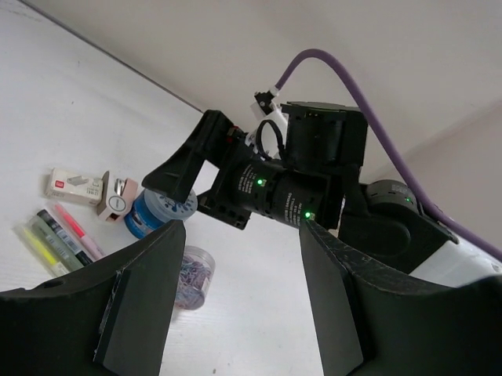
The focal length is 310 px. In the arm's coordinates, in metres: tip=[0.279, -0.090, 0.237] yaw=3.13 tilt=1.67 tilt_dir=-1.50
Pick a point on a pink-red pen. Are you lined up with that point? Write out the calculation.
Pink-red pen: at (96, 252)
Going straight down, the gripper lands at: (67, 353)
Error right in the image: about -0.012 m (as if seen from straight overhead; perspective puts the point's pixel right of the landing spot)
Error up in the image: about 0.097 m
Image right, in the arm's axes = (cos(yaw), sin(yaw)) = (cos(3.13), sin(3.13)) = (-1.000, 0.012)
Image up, in the arm's axes = (-sin(yaw), cos(yaw)) = (-0.012, -1.000)
Move = error right * image right + error up * image up = -0.012 * (-1.000, 0.012) + 0.097 * (-0.012, -1.000) = (0.011, -0.097) m
Target = tip + move = (0.279, -0.090) + (0.011, -0.097) = (0.290, -0.187) m
Distance to move = sqrt(0.011^2 + (-0.097)^2) = 0.098 m
Lined up (within 0.02 m)? 0.098 >= 0.02, so no
